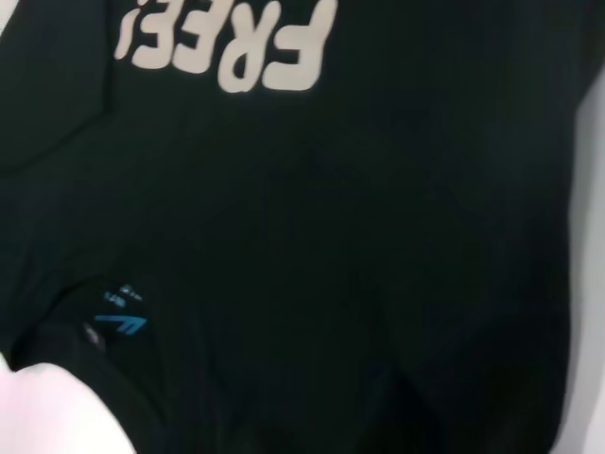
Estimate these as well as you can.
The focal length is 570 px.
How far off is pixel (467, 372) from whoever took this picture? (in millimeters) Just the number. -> 198
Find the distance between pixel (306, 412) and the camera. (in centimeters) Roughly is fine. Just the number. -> 23
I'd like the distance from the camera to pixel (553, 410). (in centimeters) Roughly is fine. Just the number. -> 19
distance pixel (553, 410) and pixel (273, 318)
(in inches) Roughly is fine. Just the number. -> 5
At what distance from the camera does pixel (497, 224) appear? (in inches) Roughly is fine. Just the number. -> 8
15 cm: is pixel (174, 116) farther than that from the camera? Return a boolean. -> True
